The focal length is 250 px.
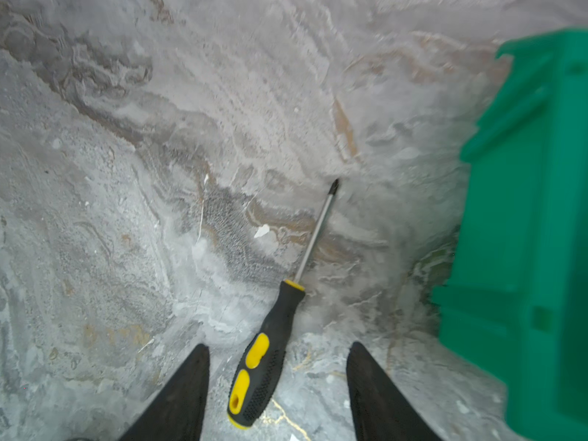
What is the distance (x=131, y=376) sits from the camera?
0.175 meters

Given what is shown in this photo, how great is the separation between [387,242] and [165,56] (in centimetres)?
24.3

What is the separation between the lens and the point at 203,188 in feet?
0.633

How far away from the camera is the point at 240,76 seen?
8.07 inches

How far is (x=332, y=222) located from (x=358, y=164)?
44 millimetres

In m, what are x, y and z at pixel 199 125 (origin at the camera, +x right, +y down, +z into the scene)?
(-0.080, -0.075, 0.202)

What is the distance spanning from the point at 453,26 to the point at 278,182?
170mm

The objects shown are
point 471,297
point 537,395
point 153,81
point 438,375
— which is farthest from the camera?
point 153,81

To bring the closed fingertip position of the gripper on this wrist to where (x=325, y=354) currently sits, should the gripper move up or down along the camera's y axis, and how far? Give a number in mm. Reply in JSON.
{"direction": "down", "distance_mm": 33}

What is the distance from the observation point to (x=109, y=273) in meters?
0.190

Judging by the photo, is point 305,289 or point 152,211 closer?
point 305,289

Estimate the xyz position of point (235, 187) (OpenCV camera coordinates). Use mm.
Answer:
(-47, -24, 190)

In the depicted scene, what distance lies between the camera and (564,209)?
0.092m

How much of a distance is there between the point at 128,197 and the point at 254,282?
5.05 inches

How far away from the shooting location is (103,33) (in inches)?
9.15

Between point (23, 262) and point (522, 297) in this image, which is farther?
point (23, 262)

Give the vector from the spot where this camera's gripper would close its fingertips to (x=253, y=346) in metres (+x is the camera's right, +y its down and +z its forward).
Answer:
(-0.019, 0.024, 0.058)

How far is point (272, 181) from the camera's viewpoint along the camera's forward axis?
0.187 meters

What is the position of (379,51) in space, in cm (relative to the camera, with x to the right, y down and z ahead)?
(6.5, -12.3, 19.4)

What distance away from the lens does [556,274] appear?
0.291ft

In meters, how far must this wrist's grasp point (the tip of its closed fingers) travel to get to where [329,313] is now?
0.080

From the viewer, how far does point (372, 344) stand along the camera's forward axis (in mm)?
163

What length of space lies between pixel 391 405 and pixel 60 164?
29.6 cm

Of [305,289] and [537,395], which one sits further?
[305,289]

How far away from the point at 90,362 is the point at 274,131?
21.8 centimetres

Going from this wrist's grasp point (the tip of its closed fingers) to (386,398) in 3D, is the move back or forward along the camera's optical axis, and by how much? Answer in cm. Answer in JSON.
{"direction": "back", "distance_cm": 2.5}

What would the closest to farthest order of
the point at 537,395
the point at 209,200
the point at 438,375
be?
1. the point at 537,395
2. the point at 438,375
3. the point at 209,200
